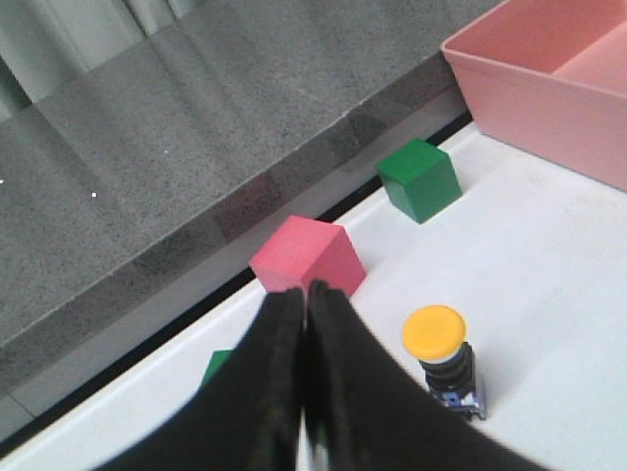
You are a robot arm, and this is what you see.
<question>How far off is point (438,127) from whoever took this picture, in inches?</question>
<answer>23.6</answer>
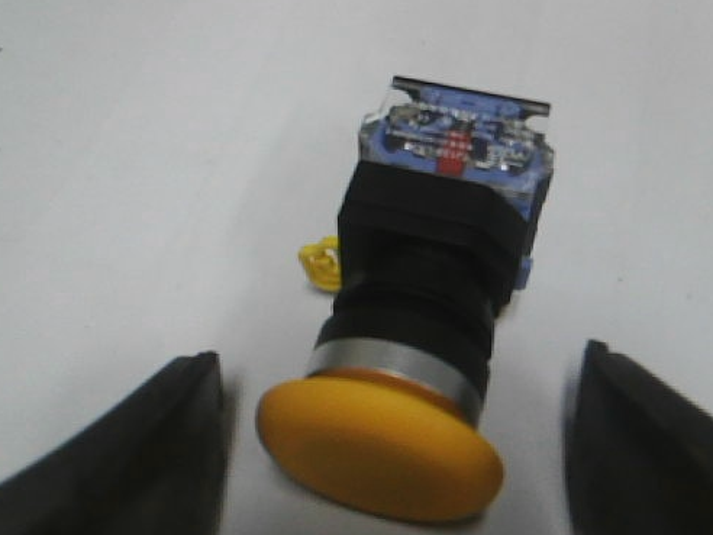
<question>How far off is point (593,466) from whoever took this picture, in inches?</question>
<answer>4.4</answer>
